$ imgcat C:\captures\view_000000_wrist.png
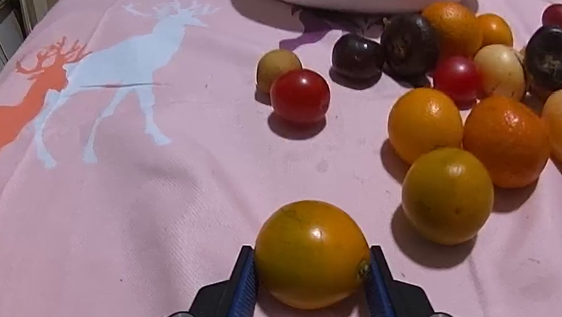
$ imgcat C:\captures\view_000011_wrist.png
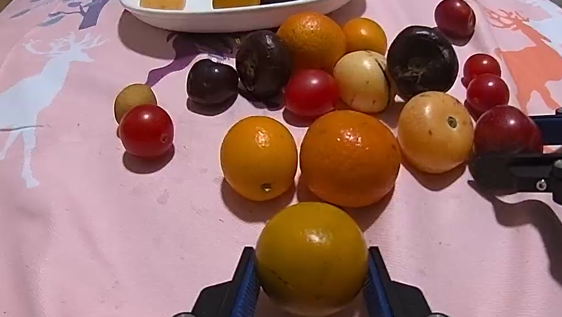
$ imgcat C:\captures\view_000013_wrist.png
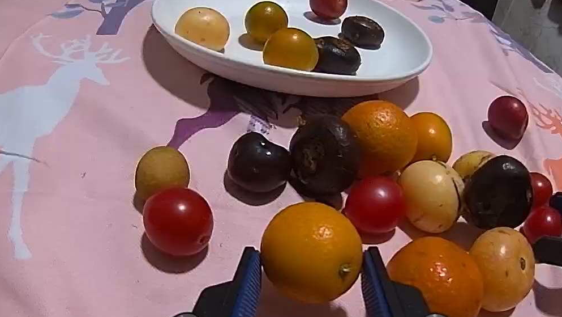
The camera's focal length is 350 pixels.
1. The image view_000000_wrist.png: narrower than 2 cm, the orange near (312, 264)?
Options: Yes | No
No
